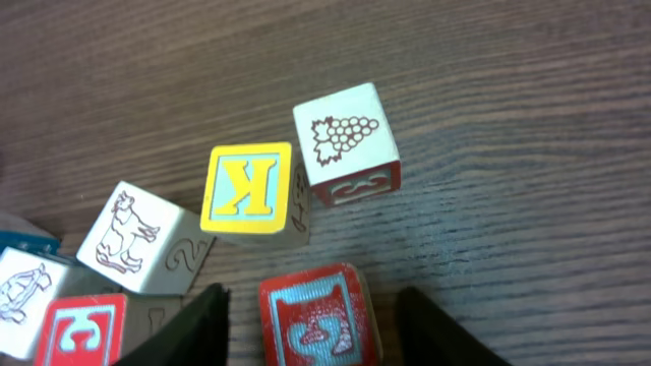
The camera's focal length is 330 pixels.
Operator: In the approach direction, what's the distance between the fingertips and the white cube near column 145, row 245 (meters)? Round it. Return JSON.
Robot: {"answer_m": 0.02}
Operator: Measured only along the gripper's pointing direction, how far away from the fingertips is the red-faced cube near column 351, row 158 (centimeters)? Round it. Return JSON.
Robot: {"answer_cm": 3}
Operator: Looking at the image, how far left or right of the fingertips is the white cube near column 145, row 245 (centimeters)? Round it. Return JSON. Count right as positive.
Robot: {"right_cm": -6}
